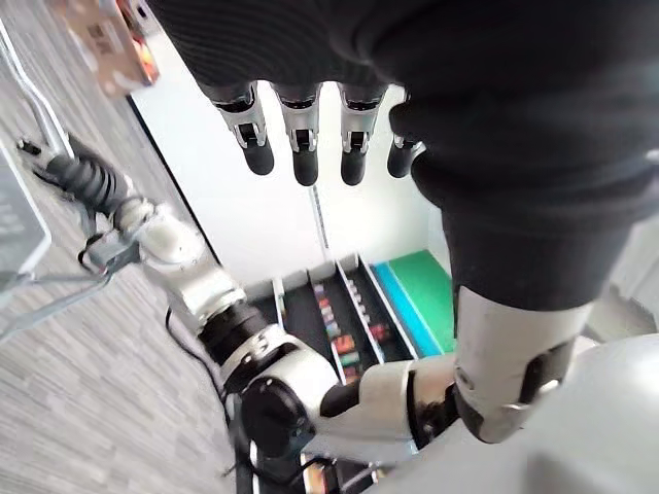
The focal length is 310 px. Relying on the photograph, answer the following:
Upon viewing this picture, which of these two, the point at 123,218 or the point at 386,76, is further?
the point at 123,218

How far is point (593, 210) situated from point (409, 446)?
0.981ft

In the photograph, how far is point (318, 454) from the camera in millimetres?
353

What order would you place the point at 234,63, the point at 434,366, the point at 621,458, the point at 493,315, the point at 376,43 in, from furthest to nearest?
the point at 434,366
the point at 621,458
the point at 493,315
the point at 234,63
the point at 376,43

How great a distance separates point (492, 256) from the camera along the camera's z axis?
0.090m

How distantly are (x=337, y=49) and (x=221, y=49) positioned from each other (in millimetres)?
29

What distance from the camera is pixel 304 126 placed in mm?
173

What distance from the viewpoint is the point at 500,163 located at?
0.060 metres

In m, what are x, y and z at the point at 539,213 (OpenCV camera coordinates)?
(0.040, -0.009, 0.062)

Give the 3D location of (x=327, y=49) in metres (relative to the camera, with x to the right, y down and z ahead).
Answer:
(-0.002, -0.047, 0.071)

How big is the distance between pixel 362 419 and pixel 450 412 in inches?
3.40

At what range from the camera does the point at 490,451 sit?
216 millimetres

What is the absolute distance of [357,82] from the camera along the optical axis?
0.289 feet

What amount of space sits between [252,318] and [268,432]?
11.6 centimetres

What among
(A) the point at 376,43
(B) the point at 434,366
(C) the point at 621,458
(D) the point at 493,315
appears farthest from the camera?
(B) the point at 434,366

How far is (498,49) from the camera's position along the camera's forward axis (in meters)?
0.046

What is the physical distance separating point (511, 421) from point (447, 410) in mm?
144

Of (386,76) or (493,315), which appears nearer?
(386,76)

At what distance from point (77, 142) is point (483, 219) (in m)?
0.397

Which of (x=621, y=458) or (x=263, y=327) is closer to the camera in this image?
(x=621, y=458)

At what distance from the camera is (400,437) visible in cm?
29.3

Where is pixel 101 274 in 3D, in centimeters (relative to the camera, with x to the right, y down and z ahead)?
(-25.5, 1.9, 33.6)

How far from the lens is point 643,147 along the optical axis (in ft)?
0.204
